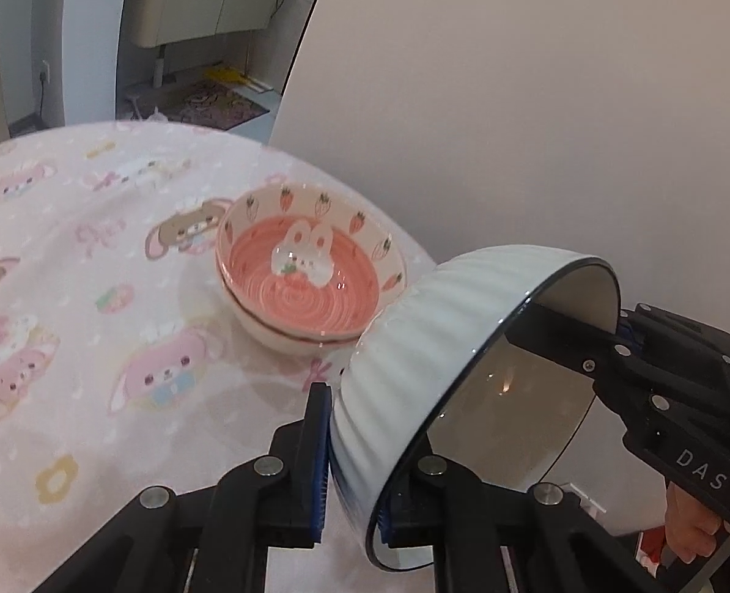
**Camera-to-point (140,143) range?**
0.319 m

**How far away does point (255,550) sit from the point where this was shot?**
0.055 m

**what is distance between point (58,445) and point (65,419)**
0.018 m

**Find the distance between point (58,445) and the camera.**
0.154 m

**Find the real distance, not the image one, between point (140,143) and point (268,277).**
0.227 m

**which one closer to camera, point (539,338) or point (65,419)?**
Point (539,338)

